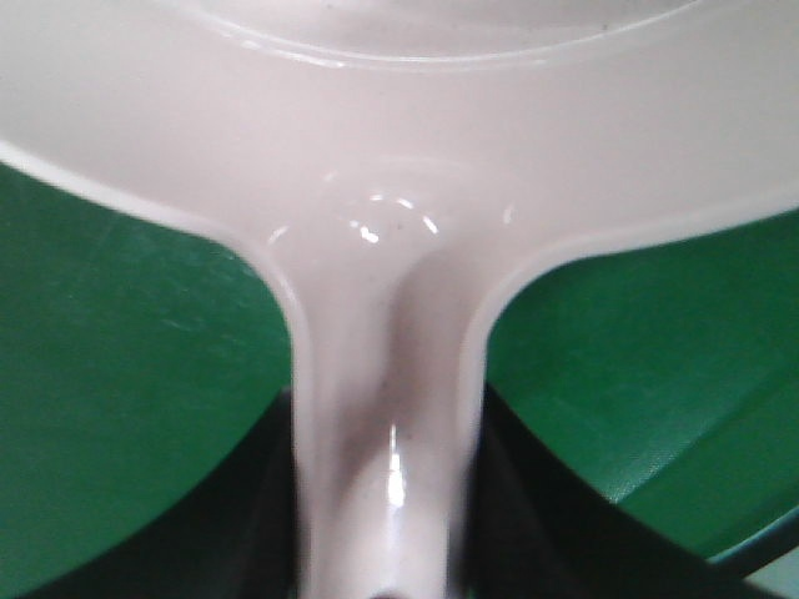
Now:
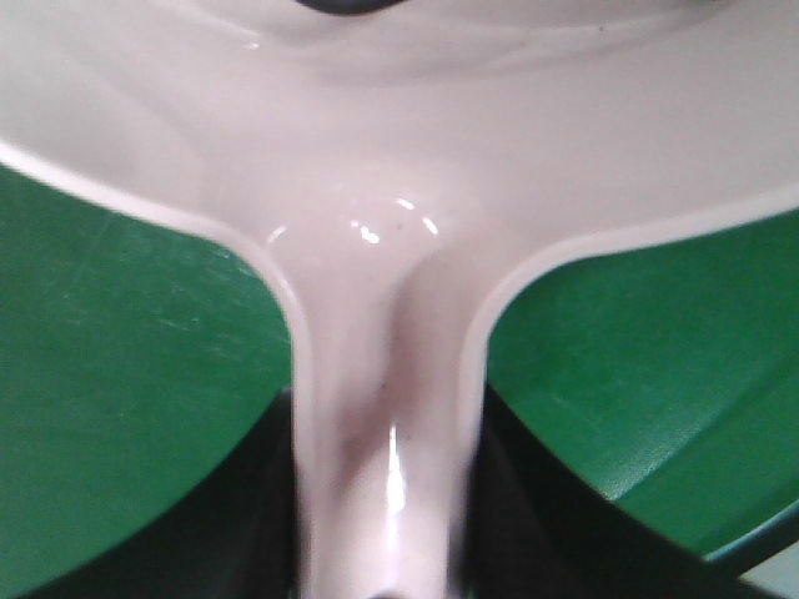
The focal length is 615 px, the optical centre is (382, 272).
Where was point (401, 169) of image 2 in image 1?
[407, 171]
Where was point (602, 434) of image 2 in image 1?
[603, 438]
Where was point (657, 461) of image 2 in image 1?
[658, 465]
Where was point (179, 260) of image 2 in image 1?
[183, 260]
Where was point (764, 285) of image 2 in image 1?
[766, 290]
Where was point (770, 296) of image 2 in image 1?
[773, 301]
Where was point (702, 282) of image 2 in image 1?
[704, 287]
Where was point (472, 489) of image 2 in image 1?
on the gripper
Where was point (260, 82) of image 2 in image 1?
[267, 85]
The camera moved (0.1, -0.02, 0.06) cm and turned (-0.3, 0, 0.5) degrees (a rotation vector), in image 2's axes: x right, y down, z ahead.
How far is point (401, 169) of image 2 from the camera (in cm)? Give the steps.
Same point in image 1: (407, 171)
Lens distortion: small
Without the rotation = (407, 171) rotated by (0.3, 0, -0.5) degrees = (406, 167)
Disparity in x = 406 − 401 = 5 px, too small to triangulate
Estimated depth ≈ 11.2 cm
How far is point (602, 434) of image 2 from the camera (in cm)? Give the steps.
Same point in image 1: (603, 438)
Lens distortion: small
Without the rotation = (603, 438) rotated by (0.3, 0, -0.5) degrees = (604, 433)
Disparity in x = 604 − 602 = 2 px, too small to triangulate
Estimated depth ≈ 18.9 cm
